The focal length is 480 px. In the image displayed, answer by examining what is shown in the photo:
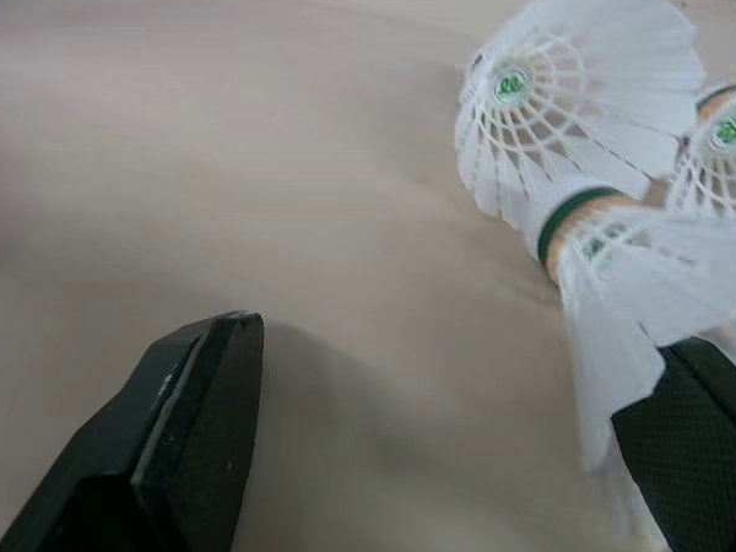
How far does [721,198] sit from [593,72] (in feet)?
0.18

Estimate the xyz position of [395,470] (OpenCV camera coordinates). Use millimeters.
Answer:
(5, 37, 88)

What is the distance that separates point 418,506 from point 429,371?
28 millimetres

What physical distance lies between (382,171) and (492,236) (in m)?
0.04

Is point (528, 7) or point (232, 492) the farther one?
point (528, 7)

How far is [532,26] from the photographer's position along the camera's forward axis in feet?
0.45

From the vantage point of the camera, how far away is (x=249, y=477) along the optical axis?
0.09m

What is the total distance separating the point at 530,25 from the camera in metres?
0.14

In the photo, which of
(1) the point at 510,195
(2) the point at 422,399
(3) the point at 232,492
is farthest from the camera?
(1) the point at 510,195

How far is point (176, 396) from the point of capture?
0.209ft

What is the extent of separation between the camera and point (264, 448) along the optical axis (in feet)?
0.29

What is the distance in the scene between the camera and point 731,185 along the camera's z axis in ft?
0.46

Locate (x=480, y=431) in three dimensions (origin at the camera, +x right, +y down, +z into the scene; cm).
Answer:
(2.2, 3.1, 9.4)

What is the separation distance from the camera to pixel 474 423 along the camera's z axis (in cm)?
9.5

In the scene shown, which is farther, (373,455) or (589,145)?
(589,145)

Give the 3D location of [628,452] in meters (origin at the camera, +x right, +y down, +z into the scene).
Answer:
(0.044, 0.030, 0.078)

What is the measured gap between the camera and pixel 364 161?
0.516 feet

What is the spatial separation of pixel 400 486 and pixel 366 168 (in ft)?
0.33

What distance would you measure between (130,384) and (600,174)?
0.13 meters

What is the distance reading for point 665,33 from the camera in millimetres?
129

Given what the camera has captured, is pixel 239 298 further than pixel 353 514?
Yes

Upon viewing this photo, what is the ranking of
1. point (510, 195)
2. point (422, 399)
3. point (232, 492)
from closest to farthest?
point (232, 492)
point (422, 399)
point (510, 195)
